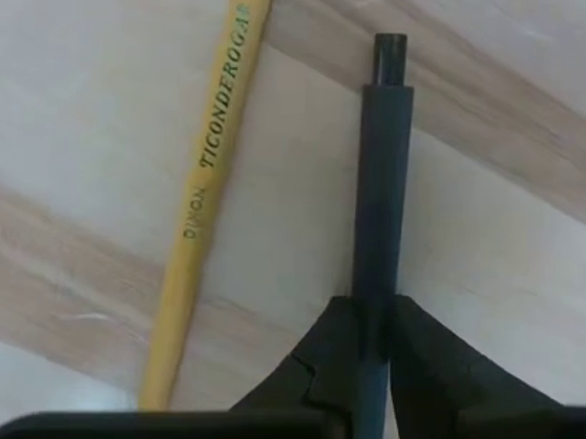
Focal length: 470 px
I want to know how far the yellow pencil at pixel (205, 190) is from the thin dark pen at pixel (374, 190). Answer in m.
0.034 meters
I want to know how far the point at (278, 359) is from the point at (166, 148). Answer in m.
0.054 meters
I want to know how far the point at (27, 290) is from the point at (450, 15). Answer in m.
0.105 meters
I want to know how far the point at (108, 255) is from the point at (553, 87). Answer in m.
0.099 meters
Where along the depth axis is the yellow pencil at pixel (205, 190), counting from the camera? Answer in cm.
9.7 centimeters
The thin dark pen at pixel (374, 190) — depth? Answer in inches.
3.7 inches
